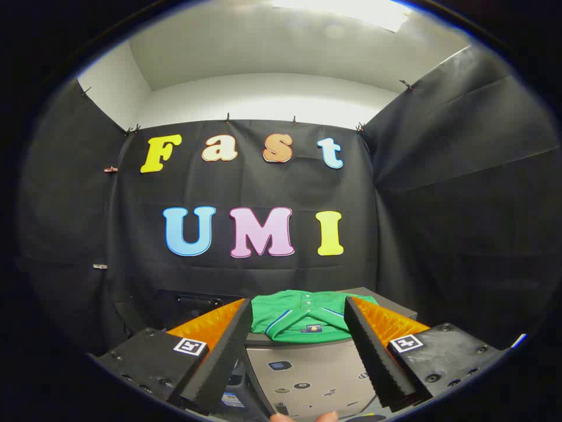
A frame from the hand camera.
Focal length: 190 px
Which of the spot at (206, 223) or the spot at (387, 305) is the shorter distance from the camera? the spot at (387, 305)
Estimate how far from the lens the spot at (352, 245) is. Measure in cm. roughly 108.9 cm
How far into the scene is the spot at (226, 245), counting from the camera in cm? roughly 102.4 cm
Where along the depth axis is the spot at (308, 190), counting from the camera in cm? roughly 118.3 cm
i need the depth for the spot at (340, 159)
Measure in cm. roughly 126.3 cm
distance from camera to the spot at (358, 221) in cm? roughly 112.8 cm
